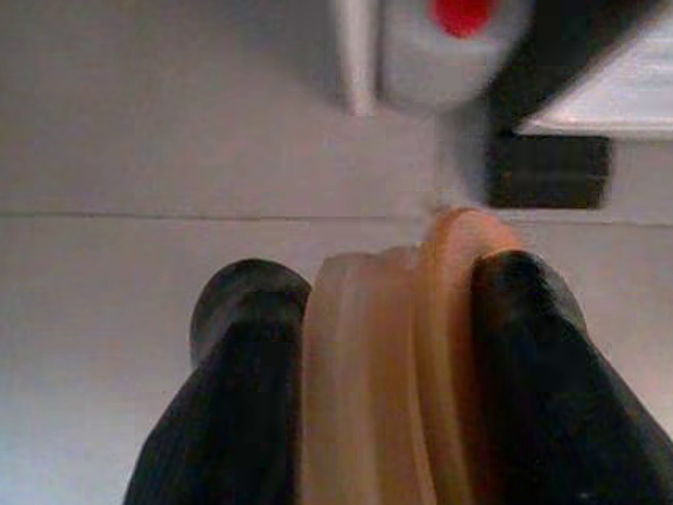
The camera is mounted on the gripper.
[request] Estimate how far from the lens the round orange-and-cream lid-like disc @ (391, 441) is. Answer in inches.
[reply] Close to 2.7 inches.
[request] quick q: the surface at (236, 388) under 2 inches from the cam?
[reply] No.
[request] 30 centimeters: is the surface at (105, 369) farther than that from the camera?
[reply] Yes.
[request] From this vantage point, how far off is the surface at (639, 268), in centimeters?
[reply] 61.3 centimeters or so.
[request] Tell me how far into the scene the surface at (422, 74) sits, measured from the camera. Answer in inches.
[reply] Looks like 18.9 inches.
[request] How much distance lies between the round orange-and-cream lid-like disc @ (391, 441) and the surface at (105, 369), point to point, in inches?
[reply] It comes to 24.0 inches.
